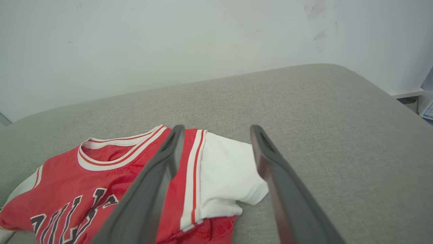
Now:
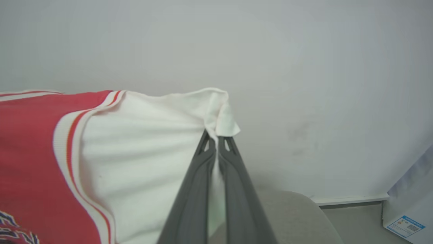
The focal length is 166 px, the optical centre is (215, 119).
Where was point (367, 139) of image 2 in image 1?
[390, 12]
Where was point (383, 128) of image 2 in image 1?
out of view
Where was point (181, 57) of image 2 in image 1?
out of view
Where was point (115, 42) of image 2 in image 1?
out of view
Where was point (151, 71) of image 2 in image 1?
out of view
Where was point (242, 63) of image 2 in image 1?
out of view
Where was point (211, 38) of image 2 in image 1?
out of view
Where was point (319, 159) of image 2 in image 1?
[343, 41]
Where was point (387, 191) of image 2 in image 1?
[421, 86]
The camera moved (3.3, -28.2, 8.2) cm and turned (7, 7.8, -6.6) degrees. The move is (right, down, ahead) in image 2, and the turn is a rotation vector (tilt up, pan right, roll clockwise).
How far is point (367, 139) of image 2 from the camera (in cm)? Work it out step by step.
In image 1: (390, 12)
Lens distortion: too large to triangulate
Estimated depth ~ 51.7 cm
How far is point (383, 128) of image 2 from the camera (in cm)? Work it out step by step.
In image 1: out of view, so can't triangulate
Estimated depth ~ 49.7 cm
